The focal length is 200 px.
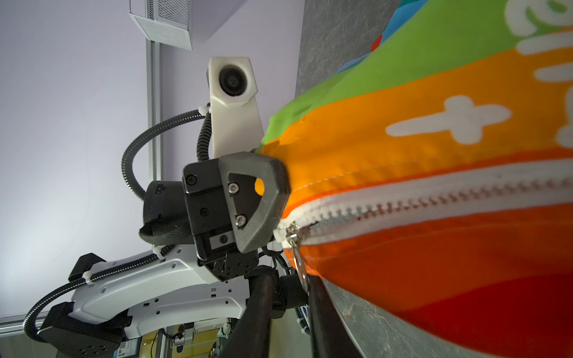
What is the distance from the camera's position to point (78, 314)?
9.93 inches

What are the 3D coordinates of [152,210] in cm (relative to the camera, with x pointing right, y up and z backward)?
(-13.0, -3.4, -19.0)

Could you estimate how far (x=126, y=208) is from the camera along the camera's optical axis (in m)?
0.581

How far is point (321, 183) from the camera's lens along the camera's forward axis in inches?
3.01

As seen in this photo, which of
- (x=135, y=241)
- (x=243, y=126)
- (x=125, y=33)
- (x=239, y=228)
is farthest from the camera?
(x=135, y=241)

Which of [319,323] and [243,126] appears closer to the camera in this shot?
[319,323]

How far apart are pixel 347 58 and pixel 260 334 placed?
15.43 inches

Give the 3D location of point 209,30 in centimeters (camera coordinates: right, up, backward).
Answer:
(-22.1, 36.4, -54.9)

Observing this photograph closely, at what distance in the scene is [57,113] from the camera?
0.493m

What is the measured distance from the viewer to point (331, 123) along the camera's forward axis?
8.1 centimetres

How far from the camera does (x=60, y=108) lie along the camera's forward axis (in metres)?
0.492

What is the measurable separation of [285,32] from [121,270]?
0.639m

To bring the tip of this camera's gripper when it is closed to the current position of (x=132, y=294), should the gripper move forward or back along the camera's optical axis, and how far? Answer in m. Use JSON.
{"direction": "forward", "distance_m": 0.157}

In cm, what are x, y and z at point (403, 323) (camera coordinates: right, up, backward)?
(13.3, -16.6, -23.5)

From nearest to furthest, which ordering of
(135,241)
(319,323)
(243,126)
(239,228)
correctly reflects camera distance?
(319,323) < (239,228) < (243,126) < (135,241)

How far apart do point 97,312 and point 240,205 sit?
11.70 inches

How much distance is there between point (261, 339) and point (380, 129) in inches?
2.99

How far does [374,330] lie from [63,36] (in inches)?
32.96

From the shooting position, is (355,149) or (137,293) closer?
(355,149)

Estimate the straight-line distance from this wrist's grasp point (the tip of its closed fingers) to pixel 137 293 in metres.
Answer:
0.264

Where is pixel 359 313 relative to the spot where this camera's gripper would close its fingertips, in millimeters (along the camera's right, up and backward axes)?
(107, -150, -210)

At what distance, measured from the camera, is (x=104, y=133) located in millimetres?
528

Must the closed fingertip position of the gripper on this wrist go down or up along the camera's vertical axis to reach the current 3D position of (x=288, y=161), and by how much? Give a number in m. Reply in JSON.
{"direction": "up", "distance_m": 0.055}

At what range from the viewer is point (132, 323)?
0.284 metres

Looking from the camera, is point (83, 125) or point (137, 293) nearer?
point (137, 293)

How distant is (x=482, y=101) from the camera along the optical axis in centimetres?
6.1
